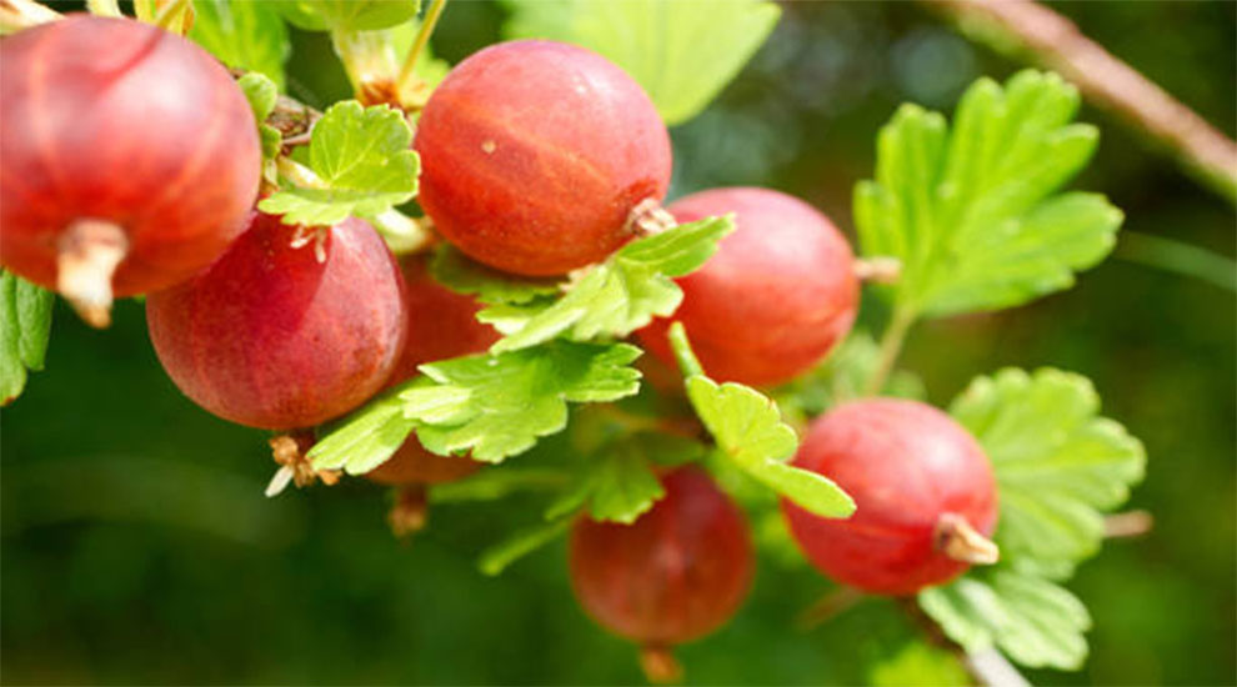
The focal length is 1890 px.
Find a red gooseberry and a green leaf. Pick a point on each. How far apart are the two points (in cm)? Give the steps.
Red gooseberry: at (420, 351), depth ≈ 14.3 cm
Green leaf: at (985, 197), depth ≈ 17.4 cm
Difference across the image ≈ 5.1 cm
Depth difference = 17.4 - 14.3 = 3.1 cm
Straight-line distance = √(difference across the image² + depth difference²) = √(5.1² + 3.1²) = 6.0 cm
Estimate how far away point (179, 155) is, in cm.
11.2
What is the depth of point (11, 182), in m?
0.110
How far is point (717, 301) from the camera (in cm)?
14.6
